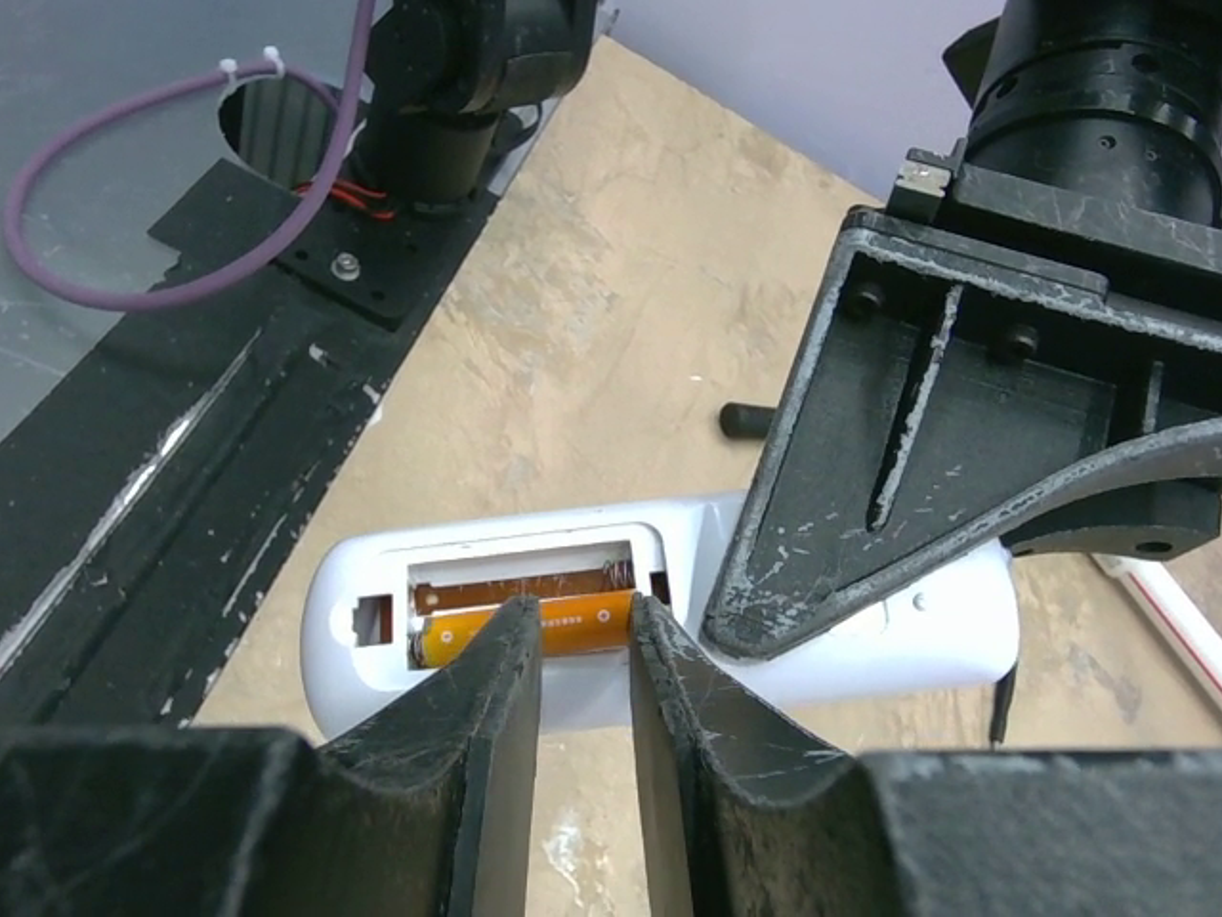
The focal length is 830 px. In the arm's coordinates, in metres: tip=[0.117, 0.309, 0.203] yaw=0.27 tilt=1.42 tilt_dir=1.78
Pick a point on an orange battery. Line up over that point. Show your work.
Orange battery: pixel (583, 619)
Spot straight below the gripper: (575, 625)
Offset right in the image ≈ 0.001 m
Offset up in the image ≈ 0.002 m
Image right, in the arm's axes = (cos(yaw), sin(yaw)) = (cos(0.27), sin(0.27)) = (0.964, 0.267)
Image up, in the arm's axes = (-sin(yaw), cos(yaw)) = (-0.267, 0.964)
Move = offset right × image right + offset up × image up = 0.001 × (0.964, 0.267) + 0.002 × (-0.267, 0.964) = (0.000, 0.002) m
Goal = tip + move = (0.117, 0.309) + (0.000, 0.002) = (0.117, 0.311) m
Distance to move = √(0.000² + 0.002²) = 0.002 m
Lined up to begin with (within 0.02 m)? 0.002 < 0.02, so yes
